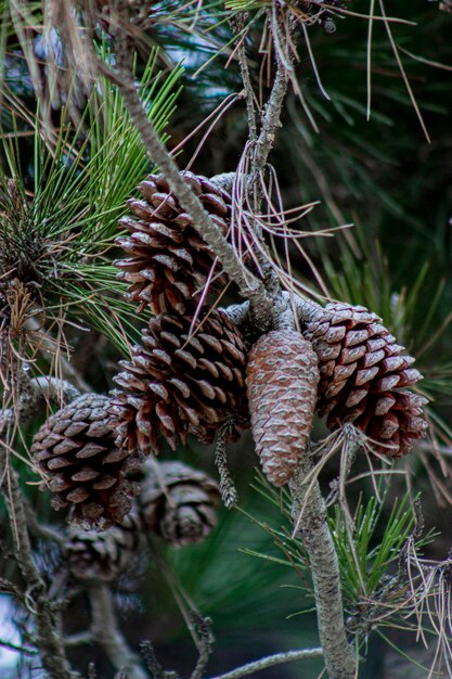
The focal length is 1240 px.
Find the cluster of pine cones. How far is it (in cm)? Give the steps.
Pixel: (218, 371)
Opposite edges: (42, 426), (400, 348)
Size in the image = sqrt((400 - 42)**2 + (426 - 348)**2) = 366 px
Physical size ~ 22.3 cm
Depth = focal length * physical size / size in the image = 1240 * 22.3 / 366 = 75.6 cm
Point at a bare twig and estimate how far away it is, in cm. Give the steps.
Pixel: (245, 72)
Opposite edges: (237, 13), (254, 140)
Size in the image = sqrt((254 - 237)**2 + (140 - 13)**2) = 128 px
Physical size ~ 7.8 cm
Depth = focal length * physical size / size in the image = 1240 * 7.8 / 128 = 75.6 cm
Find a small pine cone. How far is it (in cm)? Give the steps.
Pixel: (282, 400)
Opposite edges: (280, 485), (283, 330)
Size in the image = sqrt((283 - 280)**2 + (485 - 330)**2) = 155 px
Physical size ~ 9.1 cm
Depth = focal length * physical size / size in the image = 1240 * 9.1 / 155 = 72.8 cm
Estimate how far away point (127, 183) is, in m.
0.858
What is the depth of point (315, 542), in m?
0.794
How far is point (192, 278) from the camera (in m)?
0.742
